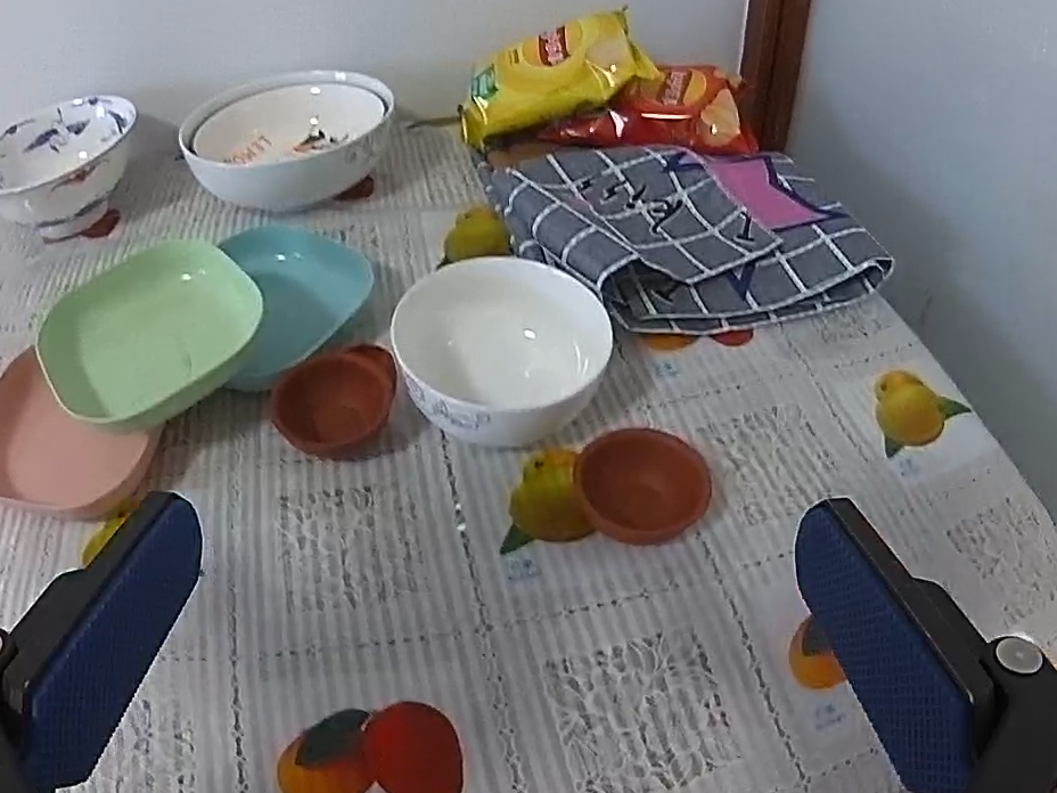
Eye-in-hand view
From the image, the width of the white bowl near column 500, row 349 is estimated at 5 inches.
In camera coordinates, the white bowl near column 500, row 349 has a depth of 17 inches.
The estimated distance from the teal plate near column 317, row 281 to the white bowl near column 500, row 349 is 6 inches.
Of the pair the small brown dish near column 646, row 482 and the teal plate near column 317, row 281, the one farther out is the teal plate.
